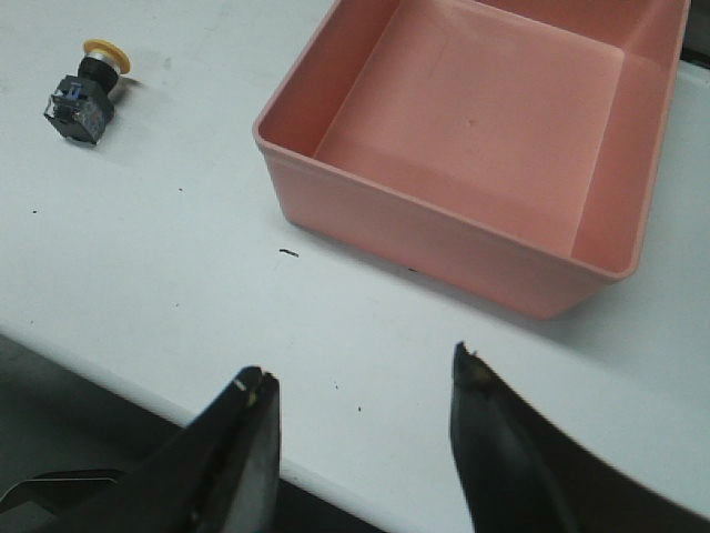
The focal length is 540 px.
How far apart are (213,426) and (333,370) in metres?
0.29

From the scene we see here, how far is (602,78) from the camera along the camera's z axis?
499 millimetres

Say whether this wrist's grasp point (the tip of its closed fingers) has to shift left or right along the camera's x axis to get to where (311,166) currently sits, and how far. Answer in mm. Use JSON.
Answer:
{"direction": "left", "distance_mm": 27}

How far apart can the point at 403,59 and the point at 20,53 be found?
13.31 inches

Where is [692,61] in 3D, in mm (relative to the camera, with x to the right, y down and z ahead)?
(321, -180, 518)

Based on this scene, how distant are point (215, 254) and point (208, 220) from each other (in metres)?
0.03

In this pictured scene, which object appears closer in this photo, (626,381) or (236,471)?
(236,471)

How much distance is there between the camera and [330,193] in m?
0.35

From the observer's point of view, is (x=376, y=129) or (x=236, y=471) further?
(x=376, y=129)

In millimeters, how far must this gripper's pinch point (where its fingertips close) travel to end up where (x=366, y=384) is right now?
256

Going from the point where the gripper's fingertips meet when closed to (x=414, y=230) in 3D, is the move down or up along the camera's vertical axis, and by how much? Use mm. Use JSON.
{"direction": "up", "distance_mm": 47}

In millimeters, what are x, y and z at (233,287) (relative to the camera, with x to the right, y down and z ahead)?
(-85, 24, 394)

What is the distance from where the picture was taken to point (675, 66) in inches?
14.93

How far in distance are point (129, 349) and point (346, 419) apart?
0.15 m

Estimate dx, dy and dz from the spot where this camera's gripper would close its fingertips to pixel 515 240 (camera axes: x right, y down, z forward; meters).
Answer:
(0.089, -0.039, 0.191)

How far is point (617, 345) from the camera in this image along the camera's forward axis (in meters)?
0.39

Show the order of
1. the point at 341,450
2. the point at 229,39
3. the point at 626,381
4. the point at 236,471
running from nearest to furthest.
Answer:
the point at 236,471, the point at 341,450, the point at 626,381, the point at 229,39

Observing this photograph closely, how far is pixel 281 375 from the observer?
1.203 feet

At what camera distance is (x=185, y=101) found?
46.9 centimetres

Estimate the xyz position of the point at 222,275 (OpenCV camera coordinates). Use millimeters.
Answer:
(-94, 16, 397)

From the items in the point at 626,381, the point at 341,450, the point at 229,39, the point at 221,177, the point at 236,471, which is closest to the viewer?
the point at 236,471

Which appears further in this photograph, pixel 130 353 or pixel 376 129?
pixel 376 129

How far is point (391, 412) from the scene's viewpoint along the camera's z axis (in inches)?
14.11

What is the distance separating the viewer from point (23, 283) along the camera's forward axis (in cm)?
38.6

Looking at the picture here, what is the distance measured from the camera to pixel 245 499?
8.8cm

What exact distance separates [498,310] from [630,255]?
0.354 ft

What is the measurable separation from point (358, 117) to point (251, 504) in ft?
1.33
